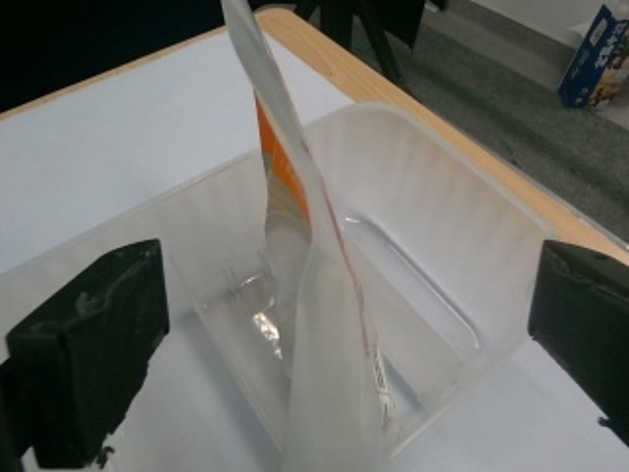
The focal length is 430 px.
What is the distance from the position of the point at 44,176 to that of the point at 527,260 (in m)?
0.340

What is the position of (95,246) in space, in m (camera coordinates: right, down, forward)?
(-0.099, 0.005, 0.191)

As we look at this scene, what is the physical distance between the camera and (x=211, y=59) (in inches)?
16.14

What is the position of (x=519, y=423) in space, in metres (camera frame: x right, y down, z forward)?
(0.110, 0.101, 0.228)

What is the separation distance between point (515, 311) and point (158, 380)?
19.8 cm

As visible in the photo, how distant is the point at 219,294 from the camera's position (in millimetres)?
263

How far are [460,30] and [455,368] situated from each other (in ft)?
5.296

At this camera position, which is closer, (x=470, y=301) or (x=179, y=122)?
(x=470, y=301)

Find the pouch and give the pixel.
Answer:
[309,286]

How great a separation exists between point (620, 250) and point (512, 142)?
40.90 inches

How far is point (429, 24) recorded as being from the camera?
1.573 m

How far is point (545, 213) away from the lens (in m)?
0.326

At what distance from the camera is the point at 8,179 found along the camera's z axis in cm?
32.5

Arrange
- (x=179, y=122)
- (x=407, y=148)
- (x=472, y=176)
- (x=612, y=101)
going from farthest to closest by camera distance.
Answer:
(x=612, y=101)
(x=179, y=122)
(x=407, y=148)
(x=472, y=176)

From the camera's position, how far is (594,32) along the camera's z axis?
118.9 cm

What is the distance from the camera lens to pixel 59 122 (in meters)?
0.360

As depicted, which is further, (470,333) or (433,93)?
(433,93)

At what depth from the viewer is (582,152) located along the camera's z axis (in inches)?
48.12
